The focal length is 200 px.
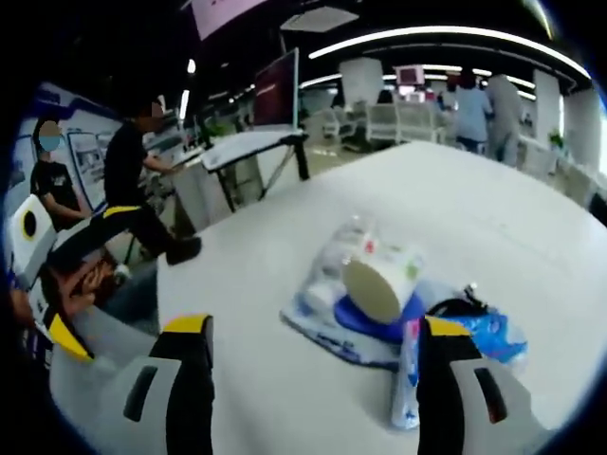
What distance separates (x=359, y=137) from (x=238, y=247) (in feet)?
11.075

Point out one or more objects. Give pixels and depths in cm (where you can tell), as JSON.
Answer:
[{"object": "cup", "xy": [376, 284], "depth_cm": 17.6}, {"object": "blue packet", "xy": [486, 334]}, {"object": "white packet", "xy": [408, 379], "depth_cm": 10.6}]

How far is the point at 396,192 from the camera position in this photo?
440 mm

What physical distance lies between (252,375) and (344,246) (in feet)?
0.611

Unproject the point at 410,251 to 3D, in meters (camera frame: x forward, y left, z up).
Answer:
(0.195, -0.103, -0.021)

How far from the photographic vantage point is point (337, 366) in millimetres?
172

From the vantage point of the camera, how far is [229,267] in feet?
1.059

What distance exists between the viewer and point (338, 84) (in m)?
3.717

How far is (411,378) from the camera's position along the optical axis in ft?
0.343

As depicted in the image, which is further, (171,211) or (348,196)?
(171,211)

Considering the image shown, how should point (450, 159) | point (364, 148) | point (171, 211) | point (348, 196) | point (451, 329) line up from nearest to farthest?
point (451, 329) < point (348, 196) < point (450, 159) < point (171, 211) < point (364, 148)

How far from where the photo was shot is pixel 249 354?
0.193 m

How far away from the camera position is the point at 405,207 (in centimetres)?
38.6

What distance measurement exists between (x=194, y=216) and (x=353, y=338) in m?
1.799

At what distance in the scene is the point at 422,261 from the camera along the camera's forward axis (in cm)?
19.3

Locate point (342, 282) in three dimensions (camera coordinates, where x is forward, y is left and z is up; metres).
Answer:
(0.225, -0.034, -0.059)

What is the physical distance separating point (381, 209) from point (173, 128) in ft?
14.863

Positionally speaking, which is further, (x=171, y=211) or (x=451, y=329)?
(x=171, y=211)
